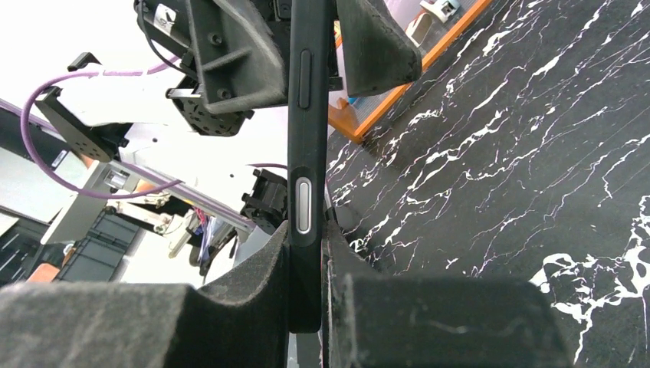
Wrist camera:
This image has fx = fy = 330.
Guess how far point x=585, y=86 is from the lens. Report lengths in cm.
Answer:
Point x=585, y=86 lies at roughly 31.6cm from the camera.
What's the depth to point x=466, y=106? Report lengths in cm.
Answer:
From the lens, point x=466, y=106 is about 44.2cm away.
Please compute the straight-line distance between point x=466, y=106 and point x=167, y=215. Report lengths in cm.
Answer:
A straight line from point x=466, y=106 to point x=167, y=215 would be 137.3cm long.
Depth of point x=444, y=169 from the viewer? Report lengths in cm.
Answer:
From the viewpoint of this photo, point x=444, y=169 is 41.6cm away.
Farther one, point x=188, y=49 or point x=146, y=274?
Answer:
When point x=188, y=49 and point x=146, y=274 are compared by camera distance, the farther is point x=146, y=274.
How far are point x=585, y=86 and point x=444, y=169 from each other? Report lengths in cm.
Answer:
Measured in 3D, the distance from point x=585, y=86 to point x=444, y=169 is 16.1cm.
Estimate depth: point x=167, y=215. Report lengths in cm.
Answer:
The distance between the lens and point x=167, y=215 is 146.4cm.
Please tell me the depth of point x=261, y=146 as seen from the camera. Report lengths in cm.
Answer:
The z-distance from the camera to point x=261, y=146 is 81.6cm.
